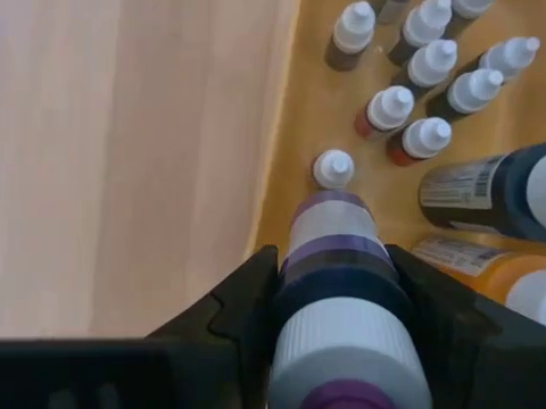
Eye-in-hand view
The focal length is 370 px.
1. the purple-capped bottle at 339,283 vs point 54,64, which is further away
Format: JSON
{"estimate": "point 54,64"}
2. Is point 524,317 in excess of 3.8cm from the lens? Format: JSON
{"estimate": true}
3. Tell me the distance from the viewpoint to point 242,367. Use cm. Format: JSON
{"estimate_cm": 6.8}
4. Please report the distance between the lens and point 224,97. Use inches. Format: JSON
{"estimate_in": 7.8}
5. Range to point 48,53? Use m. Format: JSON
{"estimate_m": 0.199}
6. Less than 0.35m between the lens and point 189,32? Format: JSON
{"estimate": true}
